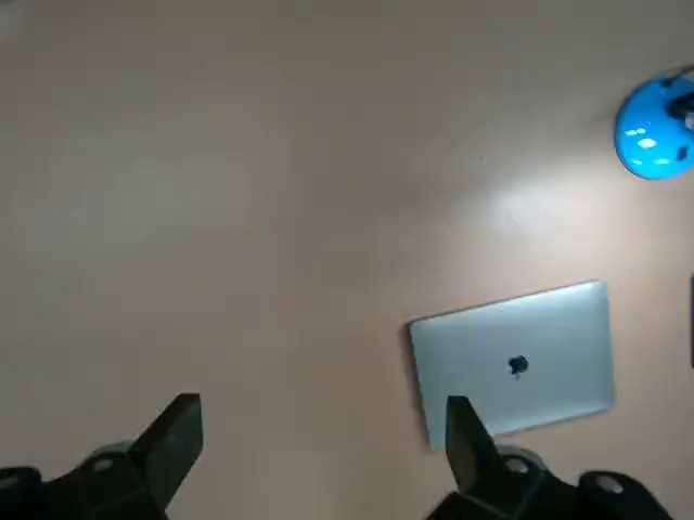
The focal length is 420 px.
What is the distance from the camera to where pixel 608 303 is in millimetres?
626

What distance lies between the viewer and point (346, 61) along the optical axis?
0.547 m

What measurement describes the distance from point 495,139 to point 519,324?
0.269m

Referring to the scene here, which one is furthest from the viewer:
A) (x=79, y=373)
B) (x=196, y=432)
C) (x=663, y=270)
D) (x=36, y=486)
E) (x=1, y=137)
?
(x=663, y=270)

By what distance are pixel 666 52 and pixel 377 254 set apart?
485 mm

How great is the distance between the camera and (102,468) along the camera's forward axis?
0.311 ft

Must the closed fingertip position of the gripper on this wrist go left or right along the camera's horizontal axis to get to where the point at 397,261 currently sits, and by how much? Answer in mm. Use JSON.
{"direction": "right", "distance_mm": 76}

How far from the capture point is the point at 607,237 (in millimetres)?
614

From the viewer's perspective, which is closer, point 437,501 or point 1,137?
point 1,137

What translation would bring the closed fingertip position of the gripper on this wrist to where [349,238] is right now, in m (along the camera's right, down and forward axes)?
(0.009, -0.088, 0.429)

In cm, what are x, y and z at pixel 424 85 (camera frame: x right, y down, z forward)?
(10.1, -24.2, 55.9)

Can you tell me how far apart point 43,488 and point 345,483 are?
61.9cm

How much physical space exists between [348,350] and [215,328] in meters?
0.191

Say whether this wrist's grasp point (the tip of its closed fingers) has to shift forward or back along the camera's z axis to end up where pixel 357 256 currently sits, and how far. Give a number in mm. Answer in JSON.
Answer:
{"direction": "forward", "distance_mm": 434}

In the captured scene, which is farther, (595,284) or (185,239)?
(595,284)

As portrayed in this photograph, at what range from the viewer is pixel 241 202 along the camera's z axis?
566 millimetres

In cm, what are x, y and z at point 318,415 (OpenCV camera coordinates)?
(-4.6, 22.2, 62.2)

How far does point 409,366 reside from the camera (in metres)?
0.621

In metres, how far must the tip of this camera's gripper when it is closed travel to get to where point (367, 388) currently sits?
0.484

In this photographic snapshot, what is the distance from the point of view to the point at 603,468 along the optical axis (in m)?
0.672

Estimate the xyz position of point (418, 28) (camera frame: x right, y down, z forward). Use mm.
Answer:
(90, -311, 548)

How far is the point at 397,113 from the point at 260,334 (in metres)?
0.358

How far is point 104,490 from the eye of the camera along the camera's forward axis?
0.087 m

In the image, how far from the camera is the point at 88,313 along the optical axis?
57.4cm

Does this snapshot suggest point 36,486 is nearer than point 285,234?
Yes

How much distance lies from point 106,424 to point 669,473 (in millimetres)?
883

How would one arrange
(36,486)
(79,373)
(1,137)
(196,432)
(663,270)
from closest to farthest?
(36,486) < (196,432) < (1,137) < (79,373) < (663,270)
